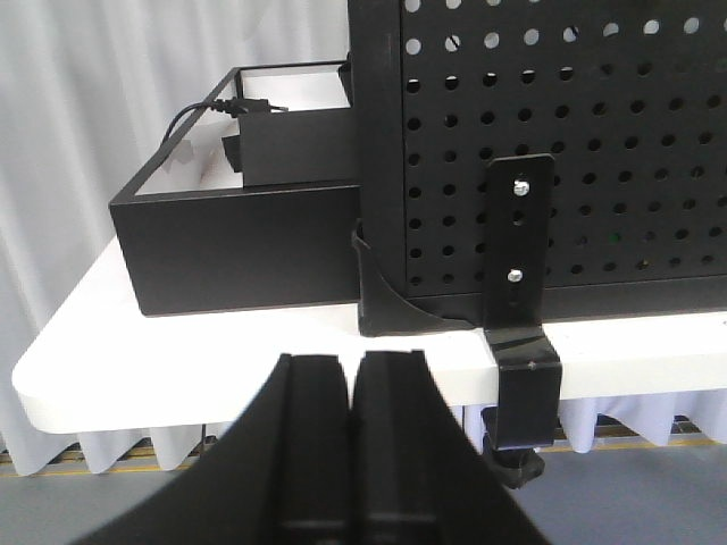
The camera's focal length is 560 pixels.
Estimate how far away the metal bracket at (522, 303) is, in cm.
28.0
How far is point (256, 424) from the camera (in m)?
0.085
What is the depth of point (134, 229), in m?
0.301
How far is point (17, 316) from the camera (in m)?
1.130
